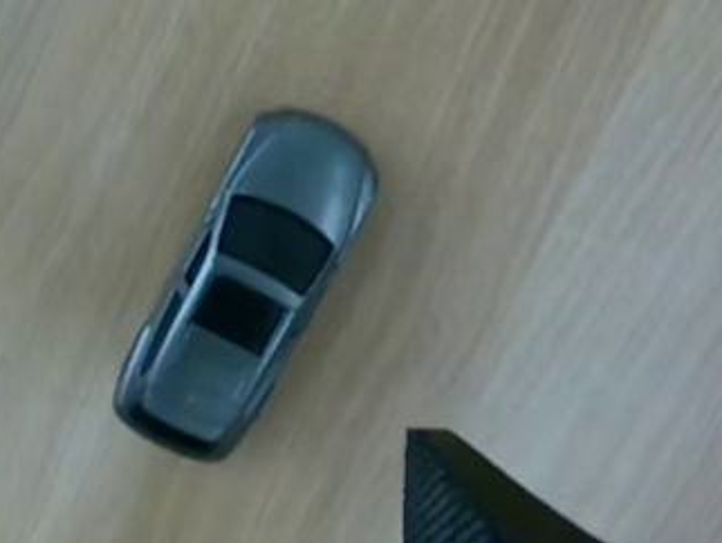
[INFO] the grey car at (245, 290) z distance from camera: 15.5 centimetres
[INFO] range to pixel (586, 449): 18.6 centimetres
[INFO] pixel (326, 431) to the grey car at (245, 290) dist: 4.1 centimetres
[INFO] sensor-to-pixel (487, 369) distance: 18.1 centimetres
